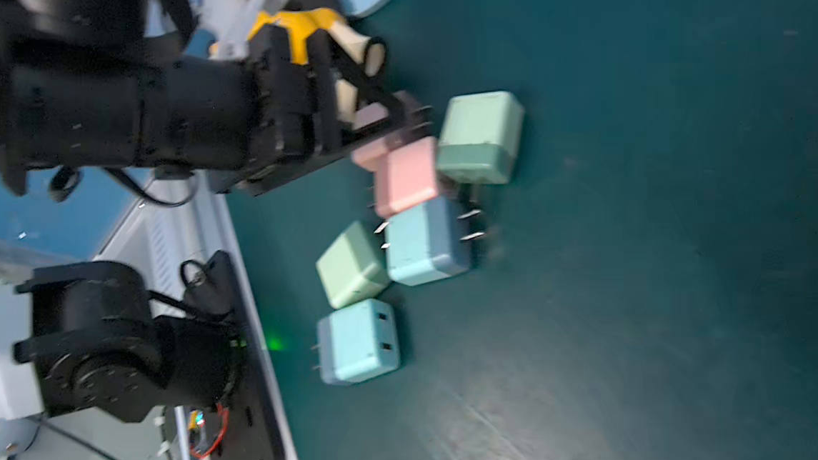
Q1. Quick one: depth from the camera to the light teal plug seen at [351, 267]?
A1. Looks like 31.3 centimetres.

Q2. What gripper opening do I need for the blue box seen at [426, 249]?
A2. Around 4.5 centimetres across.

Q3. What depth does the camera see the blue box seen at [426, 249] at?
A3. Around 27.9 centimetres.

